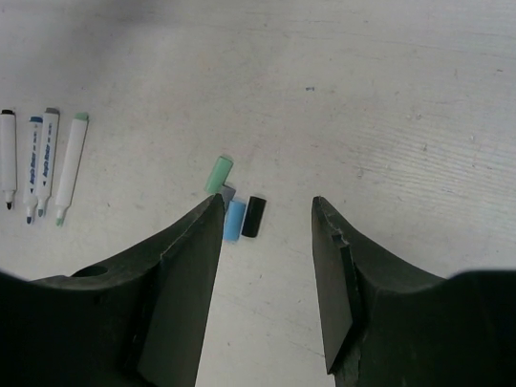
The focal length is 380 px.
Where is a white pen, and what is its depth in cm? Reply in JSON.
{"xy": [51, 115], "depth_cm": 38.5}
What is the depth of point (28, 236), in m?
0.386
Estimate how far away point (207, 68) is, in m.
0.329
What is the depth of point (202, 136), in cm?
32.2
